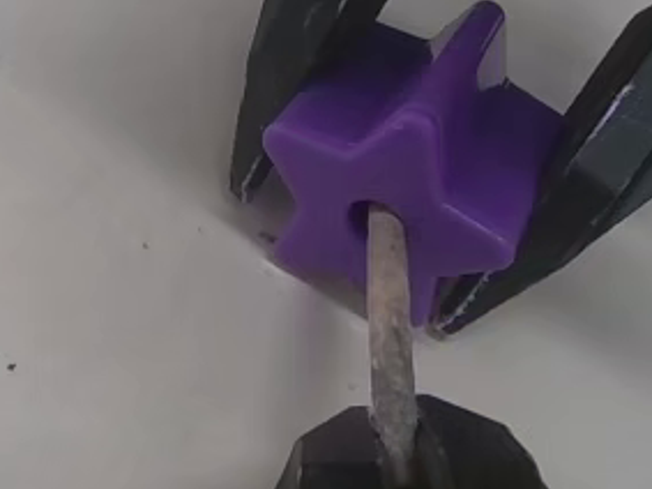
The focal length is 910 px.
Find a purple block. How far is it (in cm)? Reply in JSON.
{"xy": [415, 125], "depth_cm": 10.0}
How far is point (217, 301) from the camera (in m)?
0.118
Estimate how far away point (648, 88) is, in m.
0.103
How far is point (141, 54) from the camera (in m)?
0.131
